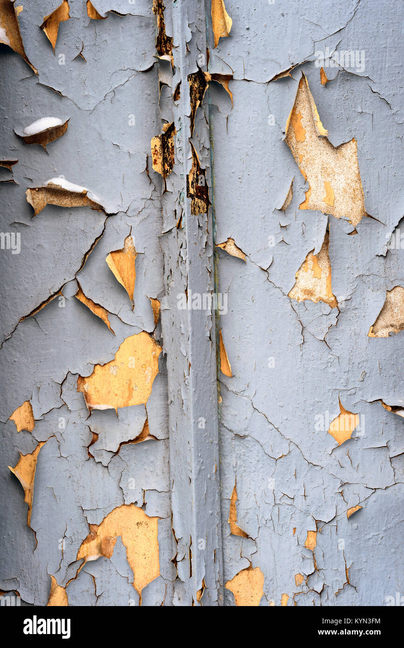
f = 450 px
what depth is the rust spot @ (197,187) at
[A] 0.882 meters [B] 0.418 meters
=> B
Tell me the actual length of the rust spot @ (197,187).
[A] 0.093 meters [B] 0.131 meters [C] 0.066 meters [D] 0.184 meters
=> C
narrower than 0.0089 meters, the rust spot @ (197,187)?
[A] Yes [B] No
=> B
